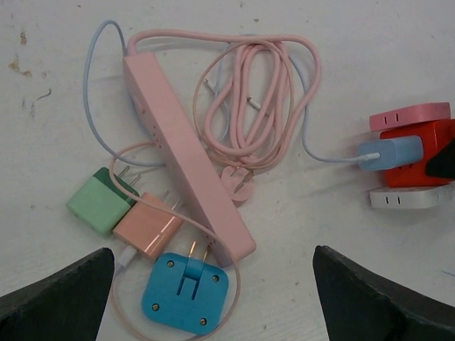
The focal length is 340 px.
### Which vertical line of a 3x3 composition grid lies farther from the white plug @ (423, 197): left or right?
Left

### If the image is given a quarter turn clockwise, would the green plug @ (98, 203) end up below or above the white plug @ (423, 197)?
Above

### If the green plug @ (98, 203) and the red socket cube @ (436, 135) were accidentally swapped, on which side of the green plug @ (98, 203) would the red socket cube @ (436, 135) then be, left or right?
Left

